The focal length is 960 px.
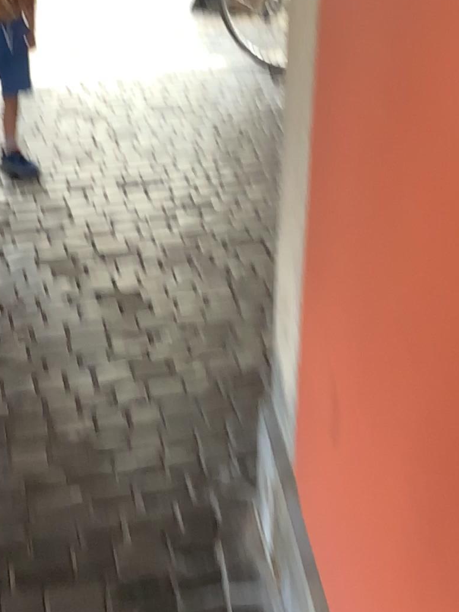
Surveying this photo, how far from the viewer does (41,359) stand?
2.65 metres

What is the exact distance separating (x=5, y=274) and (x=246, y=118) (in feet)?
6.22

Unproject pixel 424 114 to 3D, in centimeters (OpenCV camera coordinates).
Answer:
(18, -18, 91)

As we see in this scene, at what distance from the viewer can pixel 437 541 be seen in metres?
0.96

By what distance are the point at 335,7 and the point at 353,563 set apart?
29.3 inches

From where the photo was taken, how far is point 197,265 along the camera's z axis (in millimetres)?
3193

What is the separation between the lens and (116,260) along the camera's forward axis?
127 inches

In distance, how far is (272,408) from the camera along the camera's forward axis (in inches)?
74.0

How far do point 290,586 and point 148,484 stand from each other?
667mm

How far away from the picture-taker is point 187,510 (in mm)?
2119

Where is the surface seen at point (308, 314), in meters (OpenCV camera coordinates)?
(0.12, 0.01, 1.49)

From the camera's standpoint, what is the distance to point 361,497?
4.11 ft

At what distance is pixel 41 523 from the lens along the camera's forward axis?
2057mm

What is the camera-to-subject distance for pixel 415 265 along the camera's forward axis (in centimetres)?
97

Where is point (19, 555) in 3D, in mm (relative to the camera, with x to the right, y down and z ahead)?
(-430, 507, 1971)
